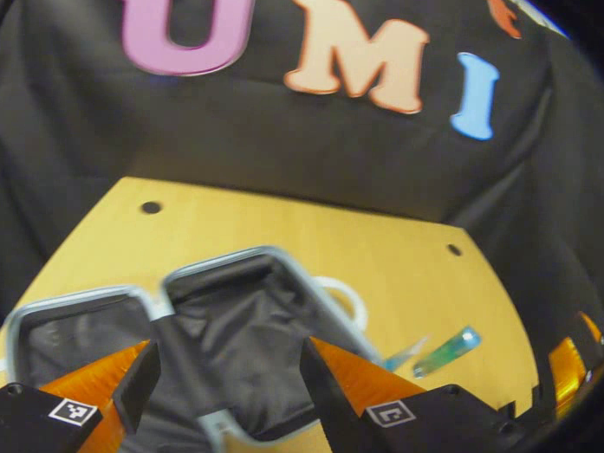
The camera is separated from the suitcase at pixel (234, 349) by 34 cm.
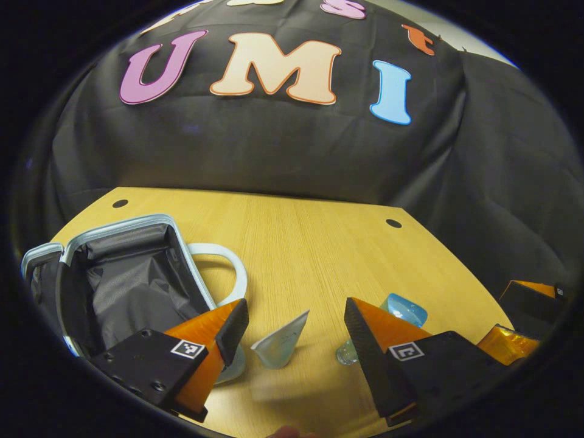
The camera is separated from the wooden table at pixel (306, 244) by 39 cm.
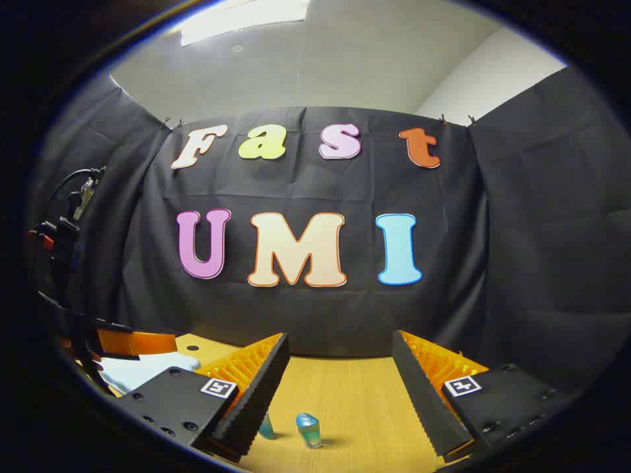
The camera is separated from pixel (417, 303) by 70 cm.
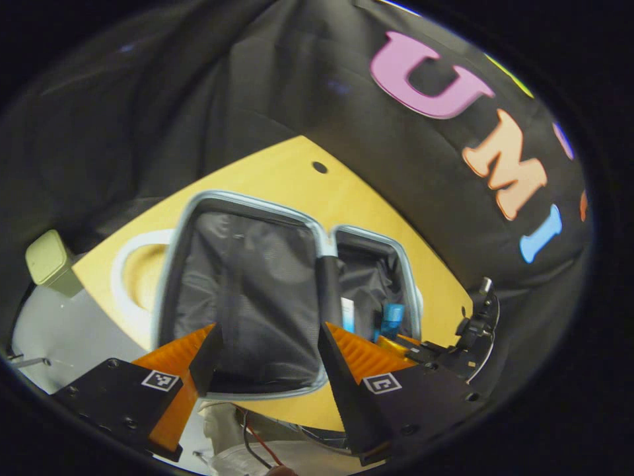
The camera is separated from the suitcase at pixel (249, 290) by 27 cm.
